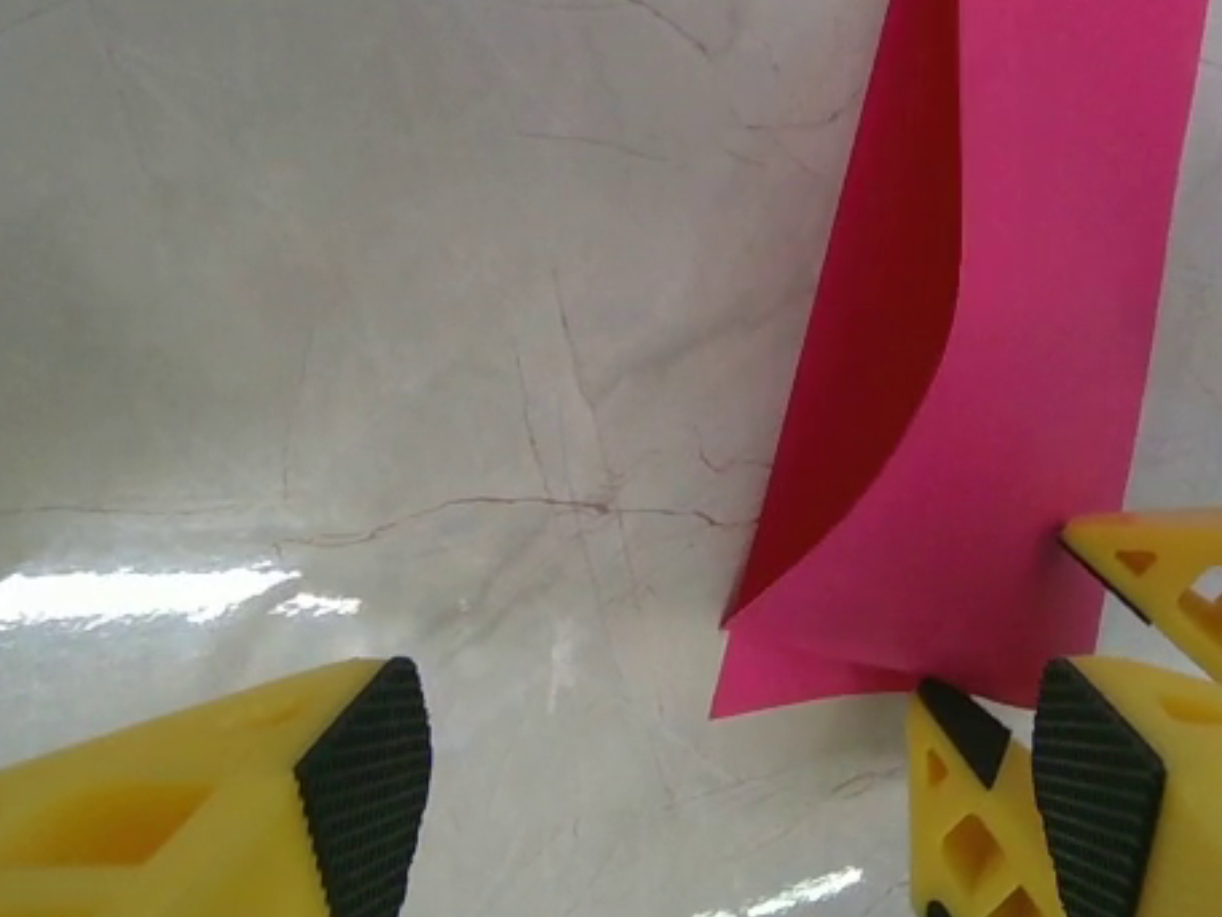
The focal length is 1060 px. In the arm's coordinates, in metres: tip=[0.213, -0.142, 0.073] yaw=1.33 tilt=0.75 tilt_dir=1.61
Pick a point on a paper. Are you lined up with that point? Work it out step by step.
Paper: pixel (1043, 202)
Going straight down, the gripper lands at: (419, 501)
Offset right in the picture ≈ 0.121 m
Offset up in the picture ≈ 0.026 m
Picture right, in the arm's axes = (cos(yaw), sin(yaw)) = (cos(1.33), sin(1.33)) = (0.238, 0.971)
Picture up, in the arm's axes = (-sin(yaw), cos(yaw)) = (-0.971, 0.238)
Move = offset right × picture right + offset up × picture up = 0.121 × (0.238, 0.971) + 0.026 × (-0.971, 0.238) = (0.004, 0.124) m
Target = tip + move = (0.213, -0.142) + (0.004, 0.124) = (0.217, -0.018) m
Distance to move = √(0.004² + 0.124²) = 0.124 m
Lined up (within 0.02 m)? 0.124 ≥ 0.02, so no
